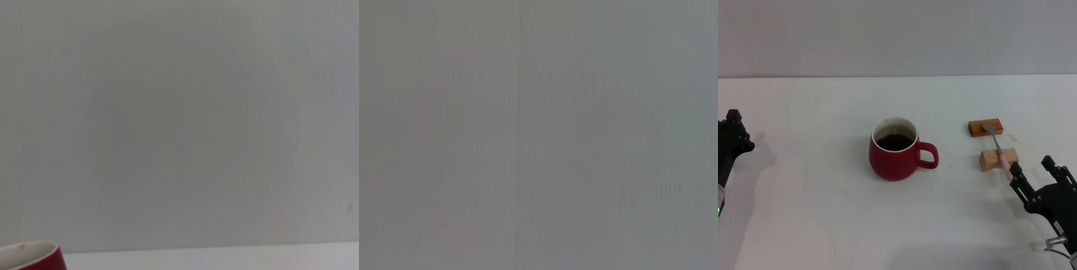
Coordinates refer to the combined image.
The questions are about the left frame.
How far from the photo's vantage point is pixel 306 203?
1.552ft

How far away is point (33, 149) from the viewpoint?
539mm

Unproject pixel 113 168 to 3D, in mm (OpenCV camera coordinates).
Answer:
(-106, 50, 518)

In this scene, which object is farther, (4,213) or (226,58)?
(4,213)

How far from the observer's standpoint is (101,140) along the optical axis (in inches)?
20.30

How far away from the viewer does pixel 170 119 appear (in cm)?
49.2

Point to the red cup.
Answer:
(30, 257)

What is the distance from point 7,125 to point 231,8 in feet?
1.256

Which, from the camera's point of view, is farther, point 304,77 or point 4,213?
point 4,213

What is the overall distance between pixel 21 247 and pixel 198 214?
249 millimetres

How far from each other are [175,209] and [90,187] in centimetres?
13.6

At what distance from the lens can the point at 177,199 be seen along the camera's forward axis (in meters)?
0.505

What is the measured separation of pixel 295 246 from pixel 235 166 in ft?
0.446

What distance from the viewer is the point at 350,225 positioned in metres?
0.466

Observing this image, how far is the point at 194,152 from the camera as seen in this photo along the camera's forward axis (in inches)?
19.34

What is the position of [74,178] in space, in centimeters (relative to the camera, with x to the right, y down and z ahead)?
(-17.0, 6.6, 53.3)

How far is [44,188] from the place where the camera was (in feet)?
1.792
